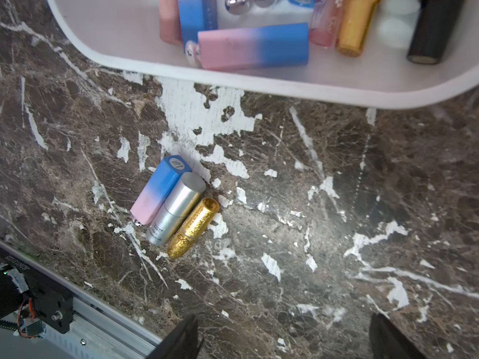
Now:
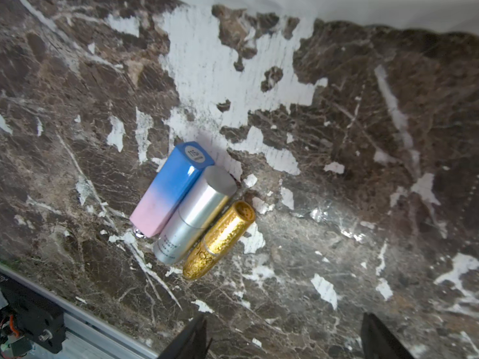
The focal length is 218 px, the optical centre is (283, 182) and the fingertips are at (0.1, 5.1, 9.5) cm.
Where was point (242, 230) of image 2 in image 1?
[209, 218]
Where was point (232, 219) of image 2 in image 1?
[201, 209]
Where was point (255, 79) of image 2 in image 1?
[217, 114]
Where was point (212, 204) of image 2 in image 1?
[187, 198]
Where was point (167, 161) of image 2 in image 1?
[157, 168]
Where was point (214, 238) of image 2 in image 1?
[189, 224]
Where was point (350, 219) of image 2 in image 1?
[284, 210]
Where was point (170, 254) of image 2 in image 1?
[158, 236]
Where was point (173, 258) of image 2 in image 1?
[160, 240]
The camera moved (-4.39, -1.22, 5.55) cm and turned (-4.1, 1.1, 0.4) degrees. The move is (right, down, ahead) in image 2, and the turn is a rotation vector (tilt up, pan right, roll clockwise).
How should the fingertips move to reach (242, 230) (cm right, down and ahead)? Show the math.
Match in image 1: (209, 218)
Lens distortion: small
Without the rotation = (209, 218) rotated by (4.1, -1.1, -0.4) degrees = (205, 203)
Disparity in x = 205 - 242 = -37 px
Pixels from centre = 205 - 283 = -78 px
Depth = (focal length × move right - pixels from centre × move ahead) / disparity = (218 × (-4.39) - (-78) × 5.55) / (-37) = (-957.02 - (-432.9)) / (-37) = -524.12 / (-37) = 14.2 cm
Right of the camera ≈ -2.7 cm
Down from the camera ≈ 2.9 cm
Offset = (right, down, depth) - fingertips = (-2.7, 2.9, 14.2) - (0.1, 5.1, 9.5) = (-2.8, -2.2, 4.7) cm
Between the fingers? no
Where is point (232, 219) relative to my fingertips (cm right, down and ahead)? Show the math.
Match in image 1: (201, 209)
Lens distortion: small
Without the rotation = (201, 209) rotated by (4.1, -1.1, -0.4) degrees = (197, 194)
Disparity in x = 197 - 232 = -35 px
Pixels from centre = 197 - 283 = -86 px
Depth = (focal length × move right - pixels from centre × move ahead) / disparity = (218 × (-4.39) - (-86) × 5.55) / (-35) = (-957.02 - (-477.3)) / (-35) = -479.72 / (-35) = 13.7 cm
Right of the camera = (x - centre x) × depth / focal length = (232 - 283) × 13.7 / 218 = -3.2 cm
Down from the camera = (y - centre y) × depth / focal length = (219 - 182) × 13.7 / 218 = 2.3 cm
Offset = (right, down, depth) - fingertips = (-3.2, 2.3, 13.7) - (0.1, 5.1, 9.5) = (-3.3, -2.8, 4.2) cm
Between the fingers? no
